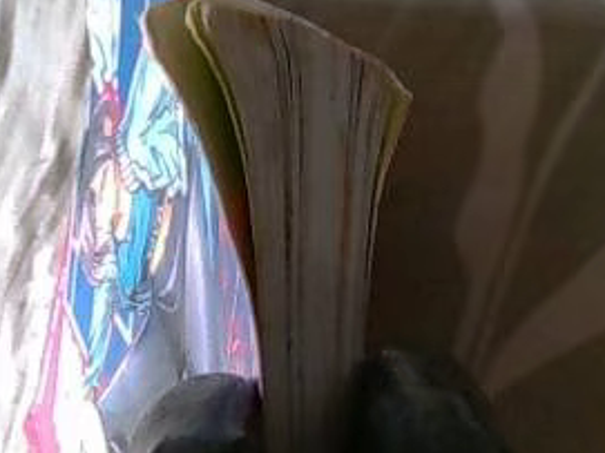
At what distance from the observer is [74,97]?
303mm

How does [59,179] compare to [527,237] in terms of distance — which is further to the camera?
[59,179]

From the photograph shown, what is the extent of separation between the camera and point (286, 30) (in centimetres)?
10.0

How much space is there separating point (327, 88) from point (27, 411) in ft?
0.780

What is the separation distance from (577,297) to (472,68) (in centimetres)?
4.9

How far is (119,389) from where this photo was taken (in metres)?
0.198

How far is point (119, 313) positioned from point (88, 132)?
3.78 inches

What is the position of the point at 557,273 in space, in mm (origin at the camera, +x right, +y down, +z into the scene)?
(40, 8, 141)

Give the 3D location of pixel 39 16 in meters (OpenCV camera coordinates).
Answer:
(-0.095, -0.074, 0.329)

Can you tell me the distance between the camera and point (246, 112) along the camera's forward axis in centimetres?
9.3

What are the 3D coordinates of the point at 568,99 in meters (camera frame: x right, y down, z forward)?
(0.042, -0.020, 0.146)

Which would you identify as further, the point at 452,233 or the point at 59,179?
the point at 59,179

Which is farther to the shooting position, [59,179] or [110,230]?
[59,179]

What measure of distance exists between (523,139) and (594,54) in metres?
0.017

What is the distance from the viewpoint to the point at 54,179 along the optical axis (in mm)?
308

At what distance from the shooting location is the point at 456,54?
0.167 m

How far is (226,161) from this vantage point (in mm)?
94

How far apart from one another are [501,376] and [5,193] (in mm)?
245

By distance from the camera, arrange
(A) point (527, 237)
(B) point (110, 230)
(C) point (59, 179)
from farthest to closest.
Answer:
(C) point (59, 179), (B) point (110, 230), (A) point (527, 237)

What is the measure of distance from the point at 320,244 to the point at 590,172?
62 millimetres

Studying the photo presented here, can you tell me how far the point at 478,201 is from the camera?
0.156 m

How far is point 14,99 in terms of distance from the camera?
340 mm

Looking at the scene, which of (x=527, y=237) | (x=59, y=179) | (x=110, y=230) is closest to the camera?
(x=527, y=237)
